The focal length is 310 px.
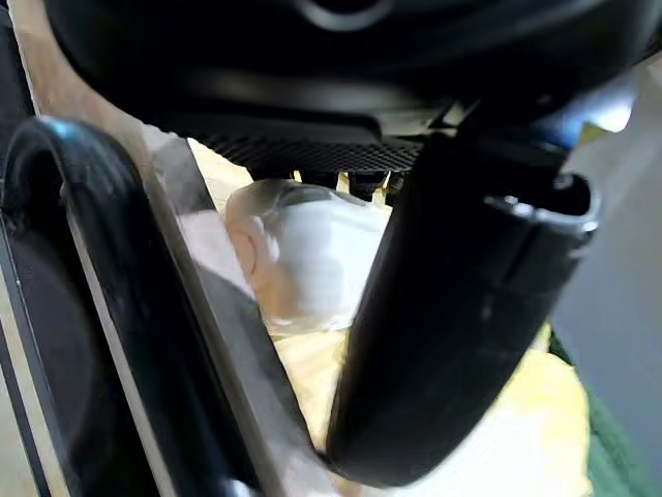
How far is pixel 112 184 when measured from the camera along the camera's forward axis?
0.07 metres

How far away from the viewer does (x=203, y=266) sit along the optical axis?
2.75 inches

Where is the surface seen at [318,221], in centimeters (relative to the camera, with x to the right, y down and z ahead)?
(-0.9, -1.4, 11.2)

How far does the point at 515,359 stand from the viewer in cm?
5.5

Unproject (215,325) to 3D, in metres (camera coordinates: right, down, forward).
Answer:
(-0.028, 0.014, 0.069)

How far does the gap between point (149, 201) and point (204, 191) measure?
1.2 centimetres

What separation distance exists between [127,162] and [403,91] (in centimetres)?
6.7

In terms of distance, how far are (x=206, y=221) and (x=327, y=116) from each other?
3.9 centimetres

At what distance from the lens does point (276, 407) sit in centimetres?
7.0

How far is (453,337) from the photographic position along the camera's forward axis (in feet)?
0.17

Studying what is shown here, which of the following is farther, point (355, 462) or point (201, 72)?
point (355, 462)

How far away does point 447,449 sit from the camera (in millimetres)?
70

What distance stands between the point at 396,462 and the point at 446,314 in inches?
1.65

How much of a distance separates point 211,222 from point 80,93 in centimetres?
5.9

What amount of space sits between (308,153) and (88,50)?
0.04 meters

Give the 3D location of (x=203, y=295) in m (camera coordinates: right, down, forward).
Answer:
(-0.031, 0.008, 0.069)

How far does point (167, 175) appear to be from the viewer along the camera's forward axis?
75 mm

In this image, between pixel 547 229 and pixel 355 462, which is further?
pixel 355 462

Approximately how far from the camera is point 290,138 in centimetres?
6.6

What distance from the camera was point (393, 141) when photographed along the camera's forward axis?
0.215 ft
